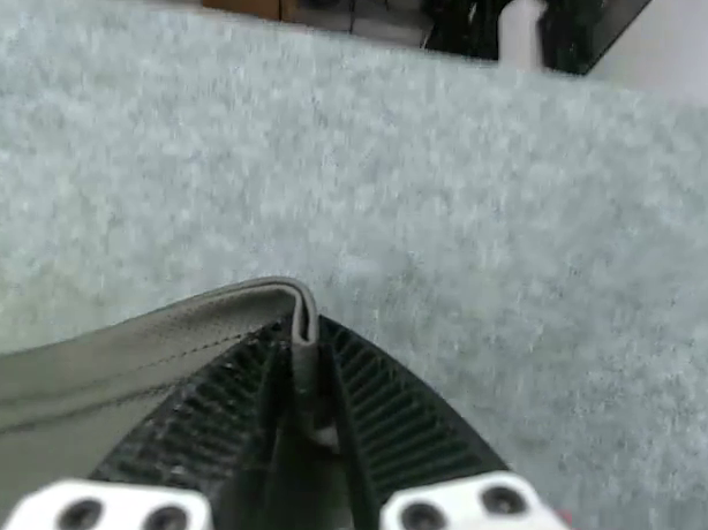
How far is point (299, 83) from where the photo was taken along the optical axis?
22.8cm

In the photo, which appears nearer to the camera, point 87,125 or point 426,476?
point 426,476

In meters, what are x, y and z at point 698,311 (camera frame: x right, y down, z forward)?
(0.135, 0.018, 0.209)

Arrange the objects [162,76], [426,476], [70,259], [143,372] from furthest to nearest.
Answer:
[162,76] → [70,259] → [143,372] → [426,476]

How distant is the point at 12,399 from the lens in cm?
16.1

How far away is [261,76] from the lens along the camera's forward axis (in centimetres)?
22.7

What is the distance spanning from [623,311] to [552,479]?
0.07 metres

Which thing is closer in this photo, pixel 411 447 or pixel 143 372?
pixel 411 447

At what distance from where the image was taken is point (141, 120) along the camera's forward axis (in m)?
0.21

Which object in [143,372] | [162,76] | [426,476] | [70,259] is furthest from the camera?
[162,76]

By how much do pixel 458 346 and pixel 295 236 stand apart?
74 mm

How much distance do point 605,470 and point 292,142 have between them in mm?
170

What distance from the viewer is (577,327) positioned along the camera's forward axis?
0.20m

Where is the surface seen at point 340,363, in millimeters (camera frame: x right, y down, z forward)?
(-3, 23, 121)

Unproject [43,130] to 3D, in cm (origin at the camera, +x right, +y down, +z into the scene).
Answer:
(-12.4, -5.4, 20.7)

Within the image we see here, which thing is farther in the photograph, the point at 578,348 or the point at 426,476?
the point at 578,348

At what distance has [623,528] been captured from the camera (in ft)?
0.58

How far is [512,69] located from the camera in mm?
246

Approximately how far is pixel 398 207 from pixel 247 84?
0.09m

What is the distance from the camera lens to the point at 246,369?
11.5 cm

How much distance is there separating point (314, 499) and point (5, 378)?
10.5cm

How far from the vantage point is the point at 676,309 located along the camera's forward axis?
209 mm

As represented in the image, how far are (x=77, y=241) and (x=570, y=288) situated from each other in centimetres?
18.8
